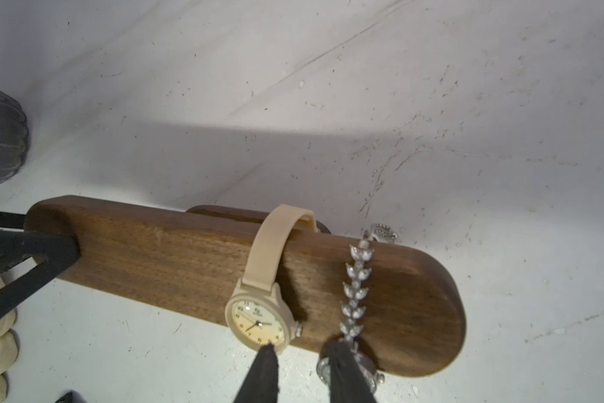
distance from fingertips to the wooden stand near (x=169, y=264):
9.0 centimeters
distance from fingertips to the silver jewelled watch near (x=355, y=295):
3.2 centimeters
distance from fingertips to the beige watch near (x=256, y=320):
3.8 centimeters
